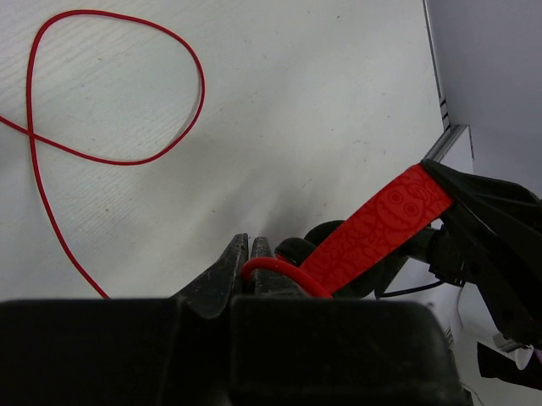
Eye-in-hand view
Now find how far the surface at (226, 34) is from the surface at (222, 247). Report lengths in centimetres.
About 21.6 centimetres apart.
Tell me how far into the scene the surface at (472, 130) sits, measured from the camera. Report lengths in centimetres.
Roughly 68.4 centimetres.
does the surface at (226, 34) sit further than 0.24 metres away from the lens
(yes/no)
yes
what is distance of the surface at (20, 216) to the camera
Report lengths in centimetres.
It's roughly 24.4 centimetres from the lens.
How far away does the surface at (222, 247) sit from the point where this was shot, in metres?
It's roughly 0.365 metres from the lens.
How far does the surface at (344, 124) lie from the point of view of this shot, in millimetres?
About 449 millimetres.
